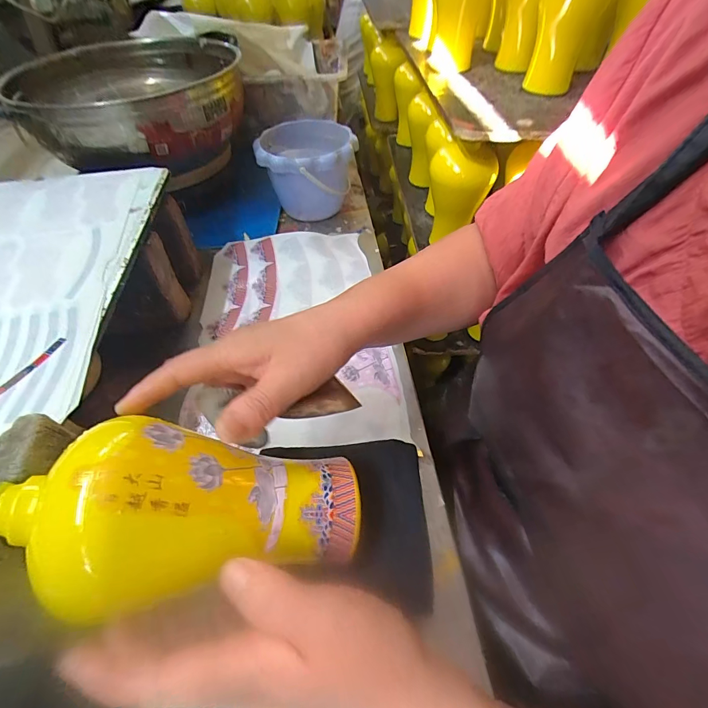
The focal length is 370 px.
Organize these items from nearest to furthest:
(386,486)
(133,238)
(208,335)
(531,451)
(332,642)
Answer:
(332,642), (531,451), (386,486), (133,238), (208,335)

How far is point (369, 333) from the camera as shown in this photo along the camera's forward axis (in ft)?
0.844

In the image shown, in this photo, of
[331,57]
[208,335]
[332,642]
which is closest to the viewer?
[332,642]

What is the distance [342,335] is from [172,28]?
72.9 centimetres

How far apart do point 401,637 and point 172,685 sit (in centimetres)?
10.0

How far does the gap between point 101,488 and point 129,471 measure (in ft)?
0.042

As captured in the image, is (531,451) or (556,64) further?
(556,64)

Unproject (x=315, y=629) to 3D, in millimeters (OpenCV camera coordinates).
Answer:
(-17, 120, 162)

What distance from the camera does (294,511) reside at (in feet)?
0.721

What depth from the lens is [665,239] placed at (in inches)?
6.99

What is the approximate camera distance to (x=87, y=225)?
0.393 meters

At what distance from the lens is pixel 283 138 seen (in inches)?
24.47

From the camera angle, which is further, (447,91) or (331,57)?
(331,57)

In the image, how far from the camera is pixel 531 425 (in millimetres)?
220

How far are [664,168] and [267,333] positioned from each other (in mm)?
221

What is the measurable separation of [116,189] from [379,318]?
1.268 feet

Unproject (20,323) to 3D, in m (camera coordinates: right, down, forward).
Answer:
(-0.281, -0.026, 0.312)

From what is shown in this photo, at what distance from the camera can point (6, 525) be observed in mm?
189

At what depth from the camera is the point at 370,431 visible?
381 mm

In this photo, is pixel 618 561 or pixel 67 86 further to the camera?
pixel 67 86

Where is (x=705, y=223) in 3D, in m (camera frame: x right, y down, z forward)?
(0.156, -0.058, 0.164)

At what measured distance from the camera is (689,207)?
0.556 ft

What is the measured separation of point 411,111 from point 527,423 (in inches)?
31.05
